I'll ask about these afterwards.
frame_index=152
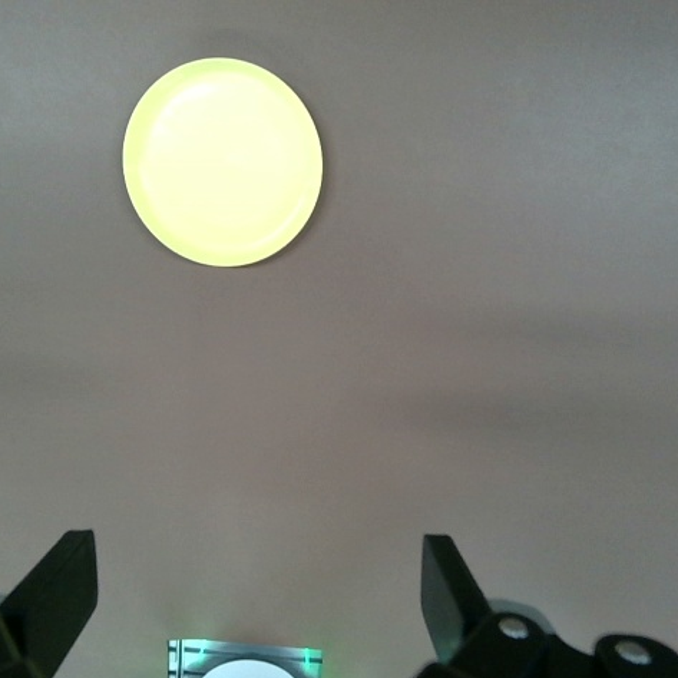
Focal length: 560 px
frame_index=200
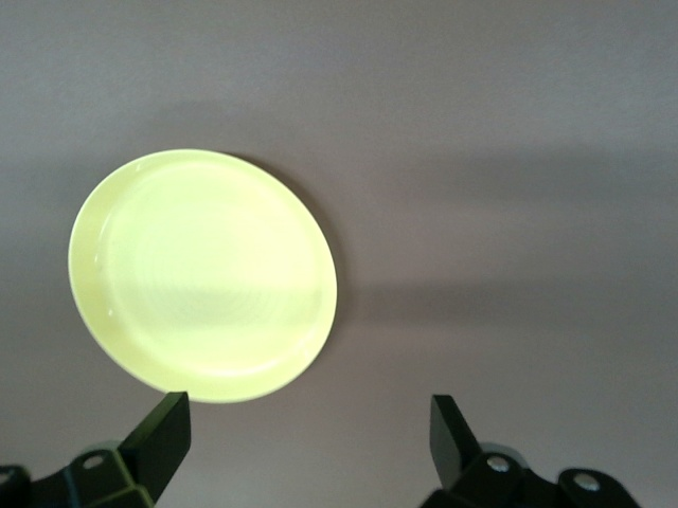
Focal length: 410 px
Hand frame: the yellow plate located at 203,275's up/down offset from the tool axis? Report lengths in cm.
The TCP, moving up or down in the tool frame to center on the yellow plate located at 203,275, needs to go 3.0 cm up.
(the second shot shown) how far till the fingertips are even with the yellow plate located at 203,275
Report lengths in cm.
For the fingertips to be even with the yellow plate located at 203,275, the arm must advance 13.4 cm.
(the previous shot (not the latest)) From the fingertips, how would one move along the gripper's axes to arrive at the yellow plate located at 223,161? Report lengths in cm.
In the tool frame, the yellow plate located at 223,161 is offset from the fingertips by 5.9 cm left, 19.2 cm up and 38.7 cm forward.
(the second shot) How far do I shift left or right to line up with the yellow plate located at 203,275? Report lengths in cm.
The TCP must translate sideways to align with the yellow plate located at 203,275, by 8.7 cm left.
